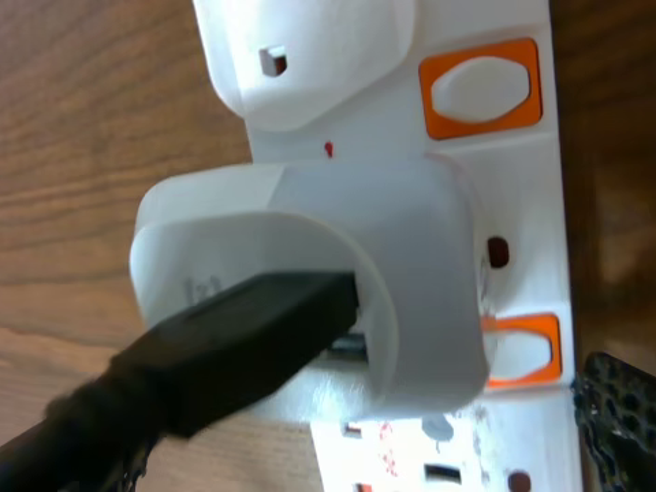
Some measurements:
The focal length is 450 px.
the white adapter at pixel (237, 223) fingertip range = 0.05 meters
